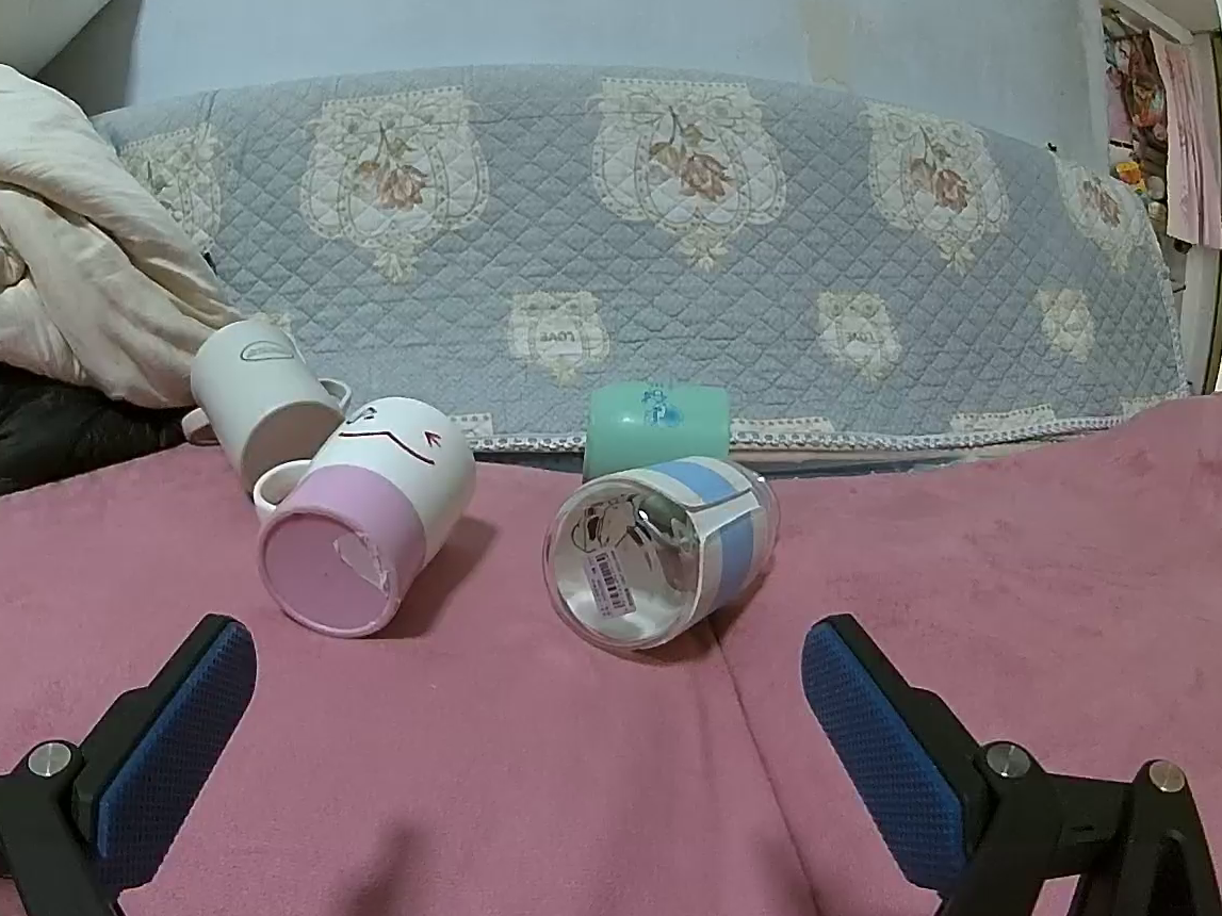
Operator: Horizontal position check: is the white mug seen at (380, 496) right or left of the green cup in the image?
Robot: left
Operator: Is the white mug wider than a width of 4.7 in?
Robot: no
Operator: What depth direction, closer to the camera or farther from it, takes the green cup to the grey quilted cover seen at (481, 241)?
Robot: farther
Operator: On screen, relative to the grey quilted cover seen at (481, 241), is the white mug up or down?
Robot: down
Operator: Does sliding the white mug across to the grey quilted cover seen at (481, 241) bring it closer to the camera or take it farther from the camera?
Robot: farther
